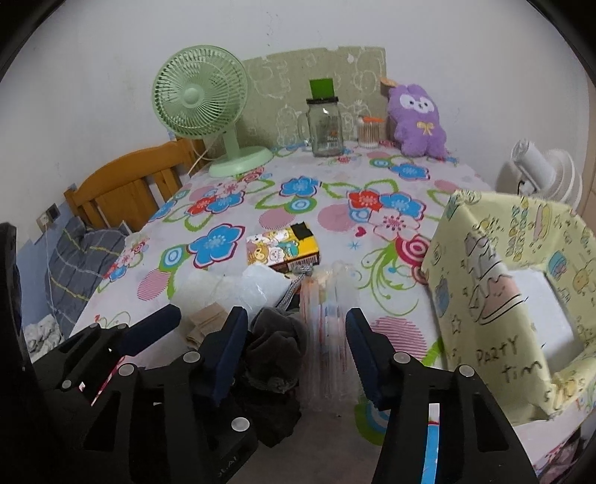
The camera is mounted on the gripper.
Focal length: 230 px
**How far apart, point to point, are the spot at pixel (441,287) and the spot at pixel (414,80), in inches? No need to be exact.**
~24 in

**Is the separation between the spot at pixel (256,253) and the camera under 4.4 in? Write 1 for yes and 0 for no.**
0

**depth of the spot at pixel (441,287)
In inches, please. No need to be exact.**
Depth: 6 in.

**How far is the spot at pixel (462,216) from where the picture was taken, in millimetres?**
Estimated at 119 mm.

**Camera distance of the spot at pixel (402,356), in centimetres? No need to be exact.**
Somewhere near 7 cm.

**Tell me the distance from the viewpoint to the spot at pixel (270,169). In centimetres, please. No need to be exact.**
The spot at pixel (270,169) sits about 48 cm away.

